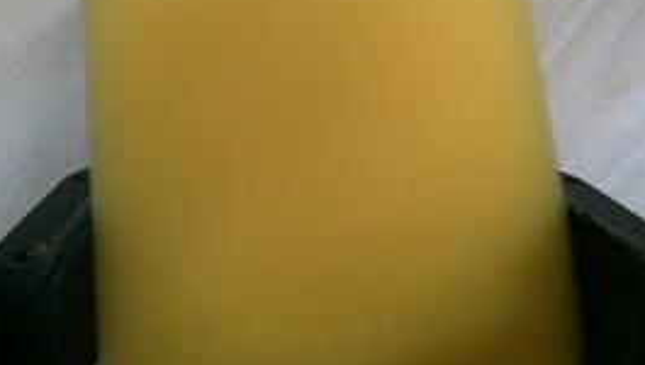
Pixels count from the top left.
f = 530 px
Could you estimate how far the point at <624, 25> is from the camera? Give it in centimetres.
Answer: around 12.0 centimetres
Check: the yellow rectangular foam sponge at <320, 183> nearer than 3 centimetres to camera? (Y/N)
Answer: N
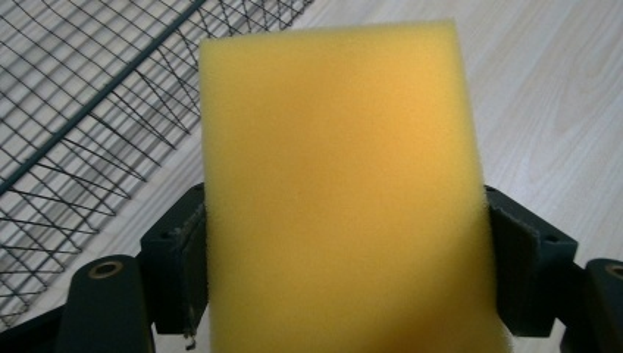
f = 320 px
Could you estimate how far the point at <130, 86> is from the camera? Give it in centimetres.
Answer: around 21.5 centimetres
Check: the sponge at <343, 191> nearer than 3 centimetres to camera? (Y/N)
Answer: N
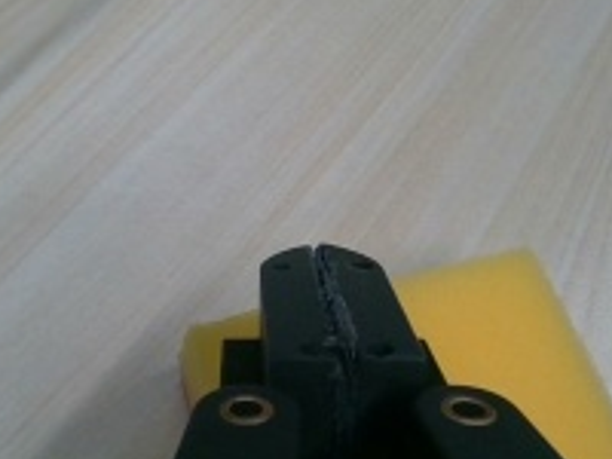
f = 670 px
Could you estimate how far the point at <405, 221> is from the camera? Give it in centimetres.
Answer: around 16.8 centimetres
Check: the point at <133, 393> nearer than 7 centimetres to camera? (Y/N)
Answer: N
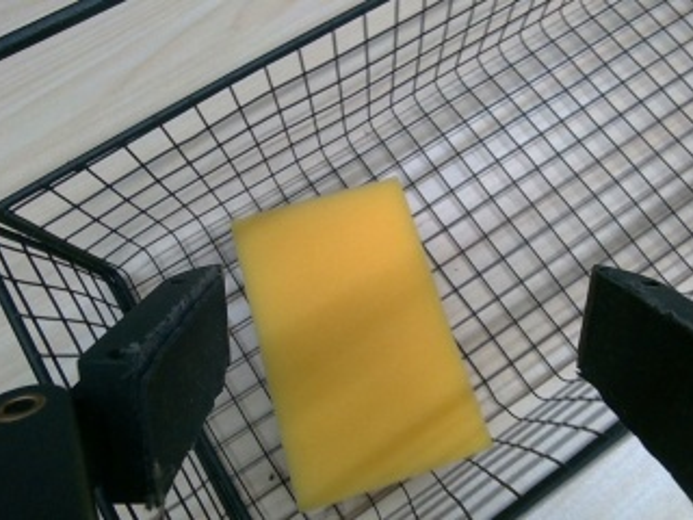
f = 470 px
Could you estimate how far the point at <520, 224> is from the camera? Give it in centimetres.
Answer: around 21.1 centimetres
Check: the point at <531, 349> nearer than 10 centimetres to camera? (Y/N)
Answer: N
